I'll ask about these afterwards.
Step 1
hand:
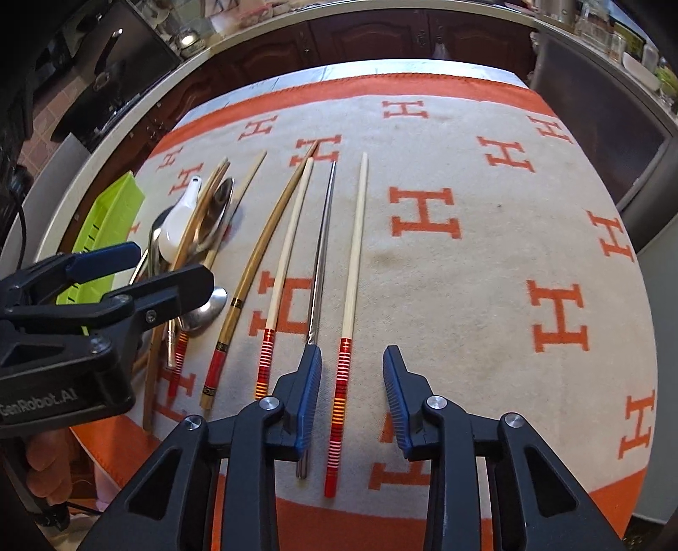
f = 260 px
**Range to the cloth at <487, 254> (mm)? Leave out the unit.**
149

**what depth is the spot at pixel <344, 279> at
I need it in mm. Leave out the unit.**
161

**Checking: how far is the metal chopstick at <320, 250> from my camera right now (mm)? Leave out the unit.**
168

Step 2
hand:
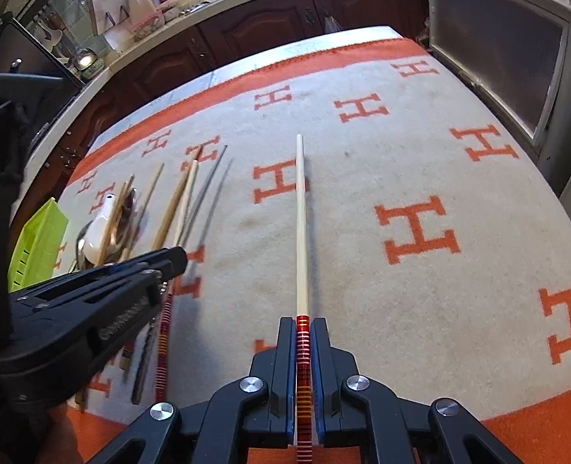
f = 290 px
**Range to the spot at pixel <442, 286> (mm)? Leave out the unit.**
144

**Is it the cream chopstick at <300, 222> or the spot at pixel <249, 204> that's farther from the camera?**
spot at pixel <249, 204>

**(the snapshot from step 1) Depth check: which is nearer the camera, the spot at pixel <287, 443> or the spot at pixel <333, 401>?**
spot at pixel <287, 443>

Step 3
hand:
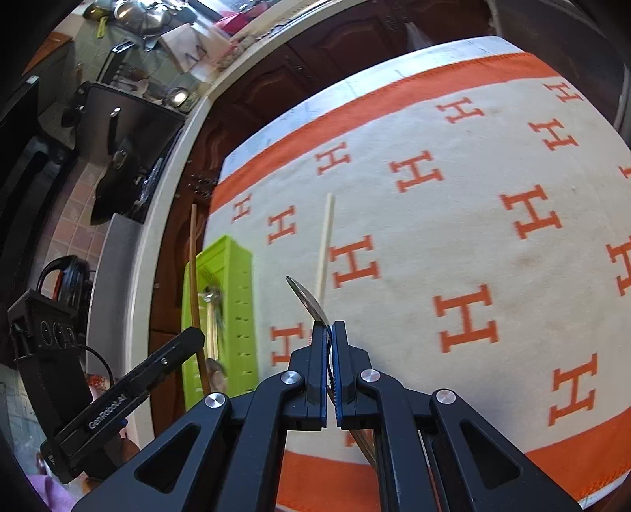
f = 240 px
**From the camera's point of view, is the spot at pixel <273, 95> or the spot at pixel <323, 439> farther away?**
spot at pixel <273, 95>

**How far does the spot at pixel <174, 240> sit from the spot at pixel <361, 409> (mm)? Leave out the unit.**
566

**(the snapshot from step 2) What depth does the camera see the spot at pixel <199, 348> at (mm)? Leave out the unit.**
174

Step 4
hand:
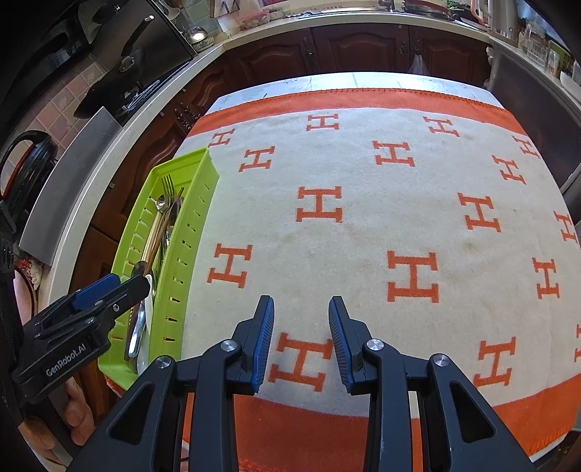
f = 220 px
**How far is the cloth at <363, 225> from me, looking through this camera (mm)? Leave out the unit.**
204

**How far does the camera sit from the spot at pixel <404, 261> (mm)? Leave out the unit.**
180

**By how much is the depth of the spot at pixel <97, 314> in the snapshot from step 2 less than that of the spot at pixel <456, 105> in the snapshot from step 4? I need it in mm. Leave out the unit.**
170

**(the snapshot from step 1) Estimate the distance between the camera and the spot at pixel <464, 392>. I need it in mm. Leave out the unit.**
122

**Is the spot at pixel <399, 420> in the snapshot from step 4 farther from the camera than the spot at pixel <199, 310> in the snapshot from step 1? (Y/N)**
N

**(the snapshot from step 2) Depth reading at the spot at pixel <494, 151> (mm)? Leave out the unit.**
182

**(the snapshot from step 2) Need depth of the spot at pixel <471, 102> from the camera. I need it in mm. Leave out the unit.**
222

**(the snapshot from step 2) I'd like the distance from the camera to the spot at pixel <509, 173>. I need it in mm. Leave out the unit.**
167

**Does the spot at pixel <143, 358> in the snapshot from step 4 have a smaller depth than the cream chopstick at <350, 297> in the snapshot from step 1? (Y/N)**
N

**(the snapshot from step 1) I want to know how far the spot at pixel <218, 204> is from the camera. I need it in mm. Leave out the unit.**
181

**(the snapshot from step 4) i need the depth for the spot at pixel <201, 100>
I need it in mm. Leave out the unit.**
562

